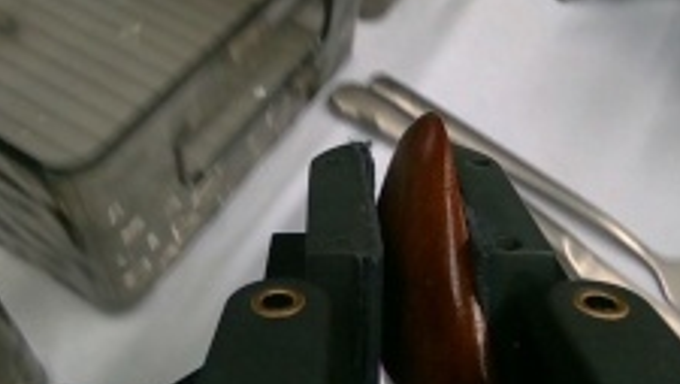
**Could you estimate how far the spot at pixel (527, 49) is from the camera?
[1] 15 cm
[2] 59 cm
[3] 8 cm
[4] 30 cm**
4

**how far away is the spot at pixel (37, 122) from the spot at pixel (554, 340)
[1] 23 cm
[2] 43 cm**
1

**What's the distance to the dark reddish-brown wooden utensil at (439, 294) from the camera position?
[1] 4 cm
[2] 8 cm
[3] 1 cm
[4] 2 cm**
2

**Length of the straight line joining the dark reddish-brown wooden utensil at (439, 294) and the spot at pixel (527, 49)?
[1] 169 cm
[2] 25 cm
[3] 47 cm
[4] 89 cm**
2

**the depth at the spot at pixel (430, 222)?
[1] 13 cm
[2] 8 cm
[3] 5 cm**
2

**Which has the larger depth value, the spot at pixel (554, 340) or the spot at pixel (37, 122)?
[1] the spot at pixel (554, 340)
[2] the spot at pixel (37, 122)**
2

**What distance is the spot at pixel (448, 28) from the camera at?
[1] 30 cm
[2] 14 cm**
1

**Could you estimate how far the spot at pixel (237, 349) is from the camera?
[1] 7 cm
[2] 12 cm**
1

